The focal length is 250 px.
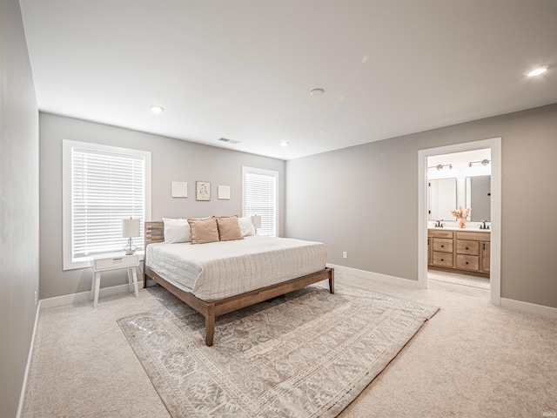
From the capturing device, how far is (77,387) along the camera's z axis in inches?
70.7

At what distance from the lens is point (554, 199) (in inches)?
116

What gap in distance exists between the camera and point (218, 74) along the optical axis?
2.34 meters

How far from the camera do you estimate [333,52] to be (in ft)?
6.57

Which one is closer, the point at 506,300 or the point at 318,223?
the point at 506,300

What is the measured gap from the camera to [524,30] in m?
1.74

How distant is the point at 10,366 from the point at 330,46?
2838 mm

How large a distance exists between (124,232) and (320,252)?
289 centimetres

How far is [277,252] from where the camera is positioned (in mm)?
3168

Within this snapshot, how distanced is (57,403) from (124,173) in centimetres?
310

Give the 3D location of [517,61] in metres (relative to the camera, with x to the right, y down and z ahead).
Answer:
(2.04, -1.26, 2.10)

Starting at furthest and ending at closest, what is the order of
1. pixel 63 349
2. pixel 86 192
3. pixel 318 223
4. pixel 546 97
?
pixel 318 223 → pixel 86 192 → pixel 546 97 → pixel 63 349

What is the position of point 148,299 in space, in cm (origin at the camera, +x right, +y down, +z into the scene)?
(-186, 129, 352)

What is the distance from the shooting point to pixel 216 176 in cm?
503

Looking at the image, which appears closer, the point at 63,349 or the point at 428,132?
the point at 63,349

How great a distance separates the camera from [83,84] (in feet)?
8.32

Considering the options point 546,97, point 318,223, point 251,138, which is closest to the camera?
point 546,97

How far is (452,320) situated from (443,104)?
101 inches

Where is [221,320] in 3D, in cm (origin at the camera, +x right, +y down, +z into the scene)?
(-66, 128, 284)

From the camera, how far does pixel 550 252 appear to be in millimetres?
2975

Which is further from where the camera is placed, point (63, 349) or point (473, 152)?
point (473, 152)

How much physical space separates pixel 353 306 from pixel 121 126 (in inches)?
170

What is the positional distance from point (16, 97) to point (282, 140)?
11.6 ft
